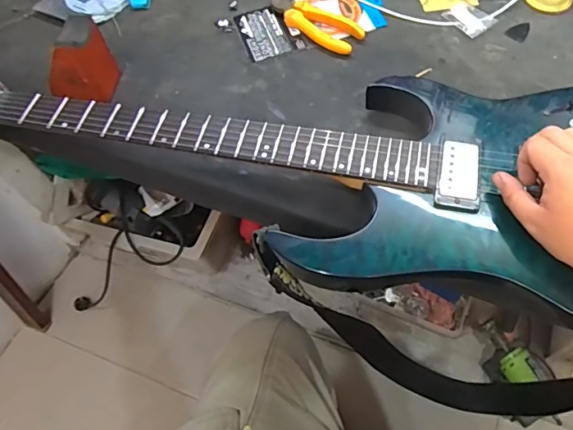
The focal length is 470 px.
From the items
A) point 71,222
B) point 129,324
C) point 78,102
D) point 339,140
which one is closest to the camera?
point 339,140

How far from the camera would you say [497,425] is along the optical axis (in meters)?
1.05

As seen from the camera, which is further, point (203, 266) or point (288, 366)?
point (203, 266)

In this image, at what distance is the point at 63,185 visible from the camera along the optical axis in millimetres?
1117

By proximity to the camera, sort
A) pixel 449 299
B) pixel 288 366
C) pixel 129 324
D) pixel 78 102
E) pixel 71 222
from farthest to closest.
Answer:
pixel 129 324 > pixel 71 222 > pixel 449 299 > pixel 288 366 > pixel 78 102

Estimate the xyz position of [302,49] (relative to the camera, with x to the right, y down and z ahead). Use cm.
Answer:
(2.6, -23.7, 66.1)

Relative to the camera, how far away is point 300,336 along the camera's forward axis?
2.370ft

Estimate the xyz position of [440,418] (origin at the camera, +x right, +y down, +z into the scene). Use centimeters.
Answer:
(35.9, 46.3, 107.9)

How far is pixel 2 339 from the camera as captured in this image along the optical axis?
128.2 centimetres

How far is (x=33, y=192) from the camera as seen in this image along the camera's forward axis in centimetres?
123.9

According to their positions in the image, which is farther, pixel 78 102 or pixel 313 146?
pixel 78 102

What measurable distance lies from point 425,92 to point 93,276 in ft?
3.68

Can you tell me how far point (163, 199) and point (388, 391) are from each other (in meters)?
0.68

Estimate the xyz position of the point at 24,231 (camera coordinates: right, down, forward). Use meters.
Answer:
(-0.636, 0.032, 1.300)

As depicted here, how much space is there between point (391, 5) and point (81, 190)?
0.81m

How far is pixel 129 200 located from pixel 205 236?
185 millimetres

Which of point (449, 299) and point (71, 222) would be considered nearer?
point (449, 299)

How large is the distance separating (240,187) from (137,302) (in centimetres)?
89.5

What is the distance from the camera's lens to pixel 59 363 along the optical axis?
132.8 centimetres

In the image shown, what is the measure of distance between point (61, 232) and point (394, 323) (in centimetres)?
91.2

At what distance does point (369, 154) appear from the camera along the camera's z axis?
49.0cm

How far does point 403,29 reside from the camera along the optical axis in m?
0.65

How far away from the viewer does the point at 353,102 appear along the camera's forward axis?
23.80 inches
